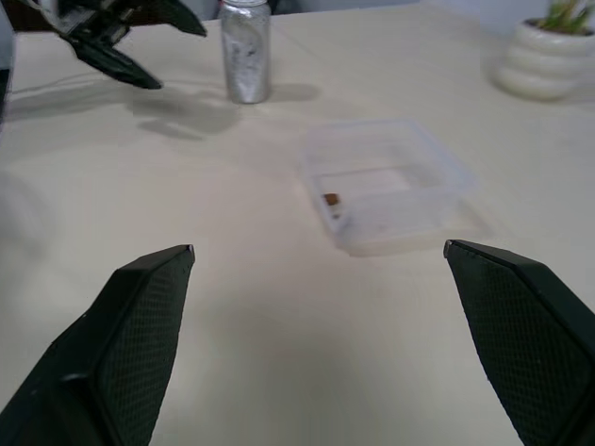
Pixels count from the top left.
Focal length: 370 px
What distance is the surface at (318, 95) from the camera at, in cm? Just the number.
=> 49.2
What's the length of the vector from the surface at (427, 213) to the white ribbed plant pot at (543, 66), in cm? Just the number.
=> 34.9
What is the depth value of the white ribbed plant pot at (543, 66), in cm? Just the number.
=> 48.3
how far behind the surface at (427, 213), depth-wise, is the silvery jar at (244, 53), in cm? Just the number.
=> 10.8
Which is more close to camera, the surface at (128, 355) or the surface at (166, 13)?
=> surface at (128, 355)
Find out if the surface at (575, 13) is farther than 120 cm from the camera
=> No
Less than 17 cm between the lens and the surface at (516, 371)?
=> Yes
